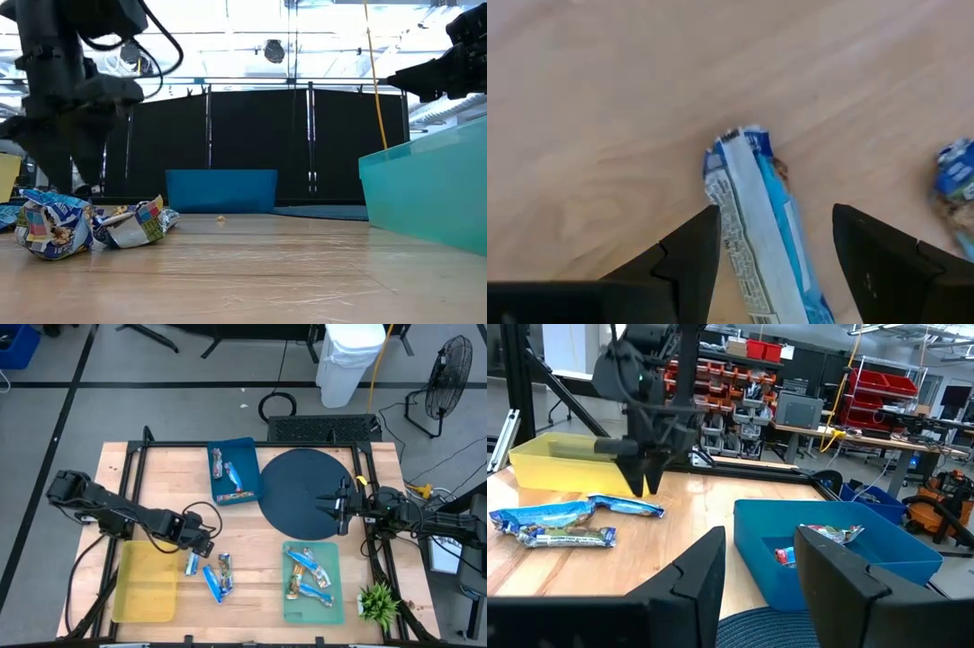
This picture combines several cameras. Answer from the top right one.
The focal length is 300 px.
(1) Work out how much the end effector should move sideways and vertically to point at the blue-and-white bar at (759, 223). Give it in millimeters.
Solution: left by 5 mm, down by 20 mm
